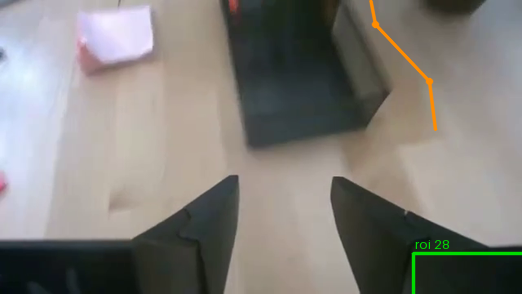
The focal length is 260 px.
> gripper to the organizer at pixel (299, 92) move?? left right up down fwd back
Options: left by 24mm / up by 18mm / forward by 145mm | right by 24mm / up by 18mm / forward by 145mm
right by 24mm / up by 18mm / forward by 145mm
